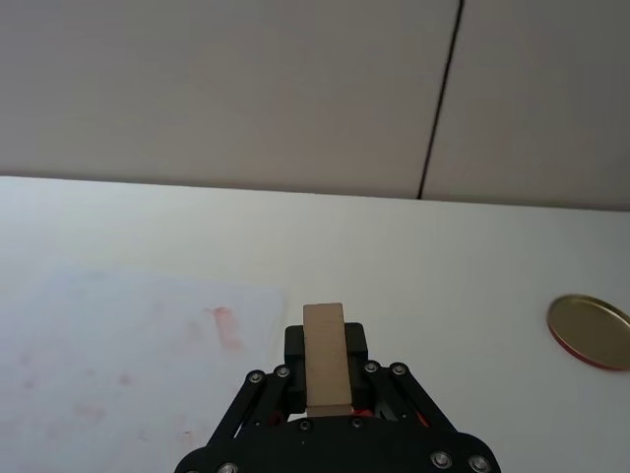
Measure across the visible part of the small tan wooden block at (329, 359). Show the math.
Physical span: about 1.7 cm
Endpoints: (305, 360), (346, 359)
Span in pixels = sqrt((346 - 305)^2 + (360 - 359)^2) = 41 px
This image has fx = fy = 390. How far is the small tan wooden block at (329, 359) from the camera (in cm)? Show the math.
Depth = focal length * physical span / span in pixels = 390 * 1.7 / 41 = 16.2 cm
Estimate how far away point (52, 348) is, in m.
0.281
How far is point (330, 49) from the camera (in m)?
0.343
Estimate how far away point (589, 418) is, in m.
0.248
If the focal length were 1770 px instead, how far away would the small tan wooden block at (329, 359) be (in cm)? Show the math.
Depth = focal length * physical span / span in pixels = 1770 * 1.7 / 41 = 73.4 cm
